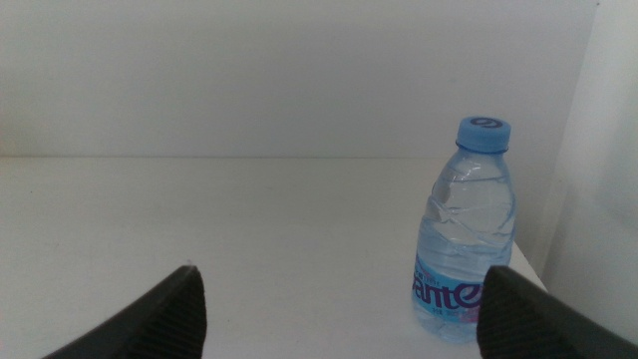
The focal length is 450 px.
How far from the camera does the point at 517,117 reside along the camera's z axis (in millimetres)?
610

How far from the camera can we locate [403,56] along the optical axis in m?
0.577

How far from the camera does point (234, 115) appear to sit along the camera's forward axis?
61.8cm

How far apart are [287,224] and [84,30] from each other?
0.364 m

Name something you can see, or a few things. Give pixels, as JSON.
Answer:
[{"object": "water bottle", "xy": [466, 234]}]

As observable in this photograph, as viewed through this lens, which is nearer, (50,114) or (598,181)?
(598,181)

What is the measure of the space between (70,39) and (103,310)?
0.383m

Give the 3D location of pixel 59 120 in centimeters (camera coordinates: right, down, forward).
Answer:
(-35.9, -8.1, 62.6)

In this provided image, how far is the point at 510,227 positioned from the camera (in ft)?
0.980

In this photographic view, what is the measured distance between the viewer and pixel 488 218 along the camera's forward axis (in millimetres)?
289

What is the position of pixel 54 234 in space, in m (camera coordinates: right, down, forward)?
(-0.269, 0.057, 0.459)

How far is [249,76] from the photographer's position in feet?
1.946

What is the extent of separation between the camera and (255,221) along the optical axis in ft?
1.593

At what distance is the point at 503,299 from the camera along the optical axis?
4.09 inches

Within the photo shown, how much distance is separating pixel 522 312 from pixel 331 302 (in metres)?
0.288

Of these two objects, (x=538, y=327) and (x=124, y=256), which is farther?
(x=124, y=256)

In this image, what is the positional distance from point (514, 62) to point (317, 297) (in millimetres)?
404

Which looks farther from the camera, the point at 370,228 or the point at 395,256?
the point at 370,228
